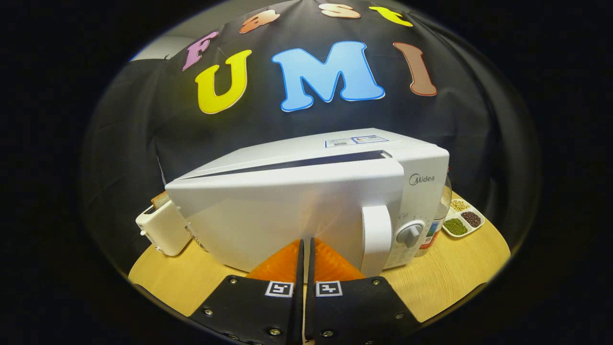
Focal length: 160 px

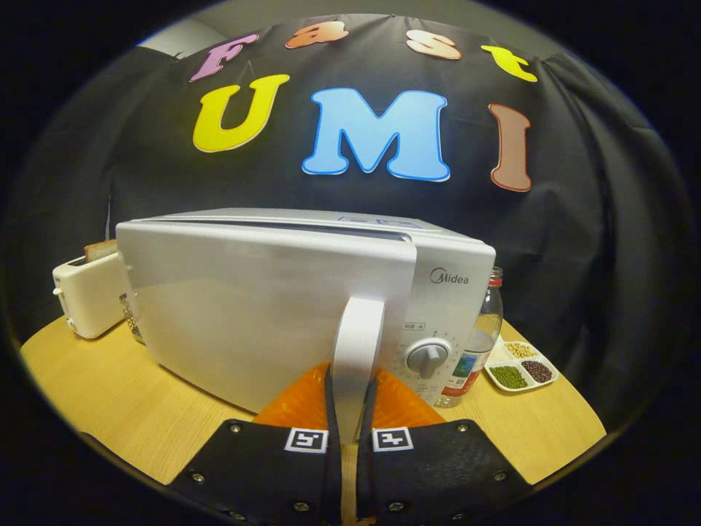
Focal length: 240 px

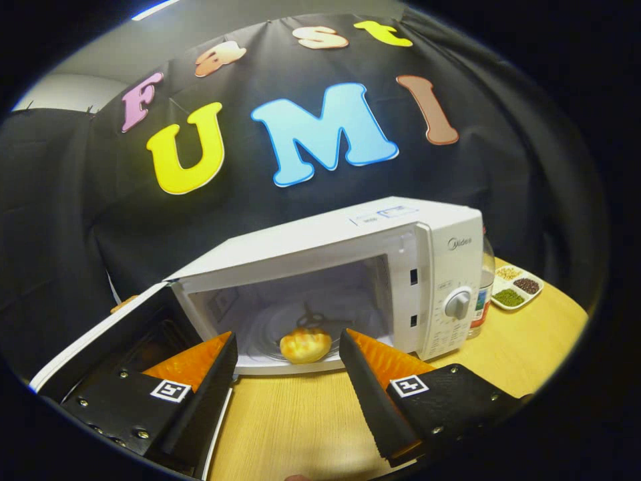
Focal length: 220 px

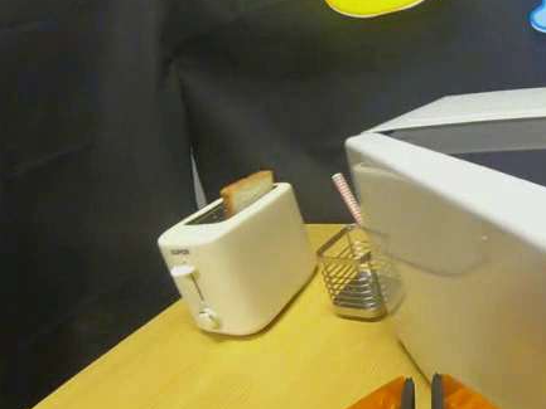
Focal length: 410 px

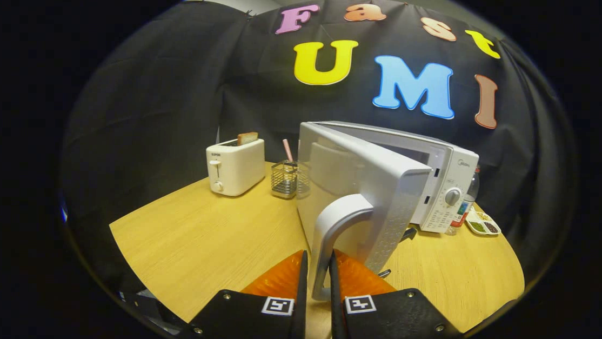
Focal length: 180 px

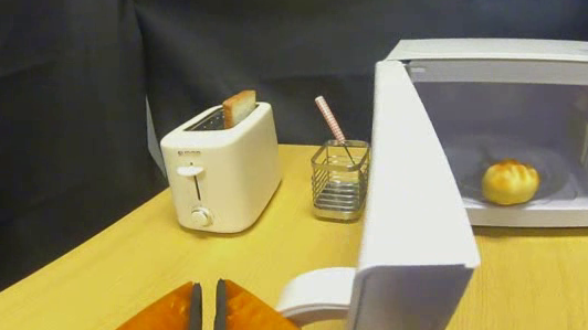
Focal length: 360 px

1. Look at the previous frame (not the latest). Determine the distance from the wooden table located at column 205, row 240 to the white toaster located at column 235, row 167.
approximately 245mm
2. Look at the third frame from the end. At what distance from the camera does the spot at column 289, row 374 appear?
approximately 408mm
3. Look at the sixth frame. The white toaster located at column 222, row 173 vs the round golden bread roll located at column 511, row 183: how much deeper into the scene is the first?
approximately 79mm
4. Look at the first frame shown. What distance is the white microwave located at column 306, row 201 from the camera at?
approximately 121mm
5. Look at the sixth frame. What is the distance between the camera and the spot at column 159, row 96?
approximately 946mm
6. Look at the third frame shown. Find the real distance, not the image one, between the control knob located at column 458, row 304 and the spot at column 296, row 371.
approximately 247mm
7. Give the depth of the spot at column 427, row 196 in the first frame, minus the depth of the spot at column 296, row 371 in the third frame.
-141mm
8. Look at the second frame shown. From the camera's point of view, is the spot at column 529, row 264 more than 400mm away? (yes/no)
yes
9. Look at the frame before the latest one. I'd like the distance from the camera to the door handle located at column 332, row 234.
approximately 114mm
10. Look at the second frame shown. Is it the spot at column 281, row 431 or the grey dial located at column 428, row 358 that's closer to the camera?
the spot at column 281, row 431
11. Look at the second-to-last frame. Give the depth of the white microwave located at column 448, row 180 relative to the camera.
approximately 270mm
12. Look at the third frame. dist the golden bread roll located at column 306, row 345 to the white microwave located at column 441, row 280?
approximately 196mm
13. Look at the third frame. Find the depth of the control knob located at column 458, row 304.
approximately 208mm
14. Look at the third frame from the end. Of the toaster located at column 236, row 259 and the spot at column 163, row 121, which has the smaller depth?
the toaster located at column 236, row 259
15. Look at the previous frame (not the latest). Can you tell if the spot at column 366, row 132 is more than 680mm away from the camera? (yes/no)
no
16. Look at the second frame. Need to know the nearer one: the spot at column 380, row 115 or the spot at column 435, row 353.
the spot at column 435, row 353
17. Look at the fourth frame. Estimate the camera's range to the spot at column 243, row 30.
approximately 861mm
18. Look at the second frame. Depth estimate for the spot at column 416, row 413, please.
approximately 80mm
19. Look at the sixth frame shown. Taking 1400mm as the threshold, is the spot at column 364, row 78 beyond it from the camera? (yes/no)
no
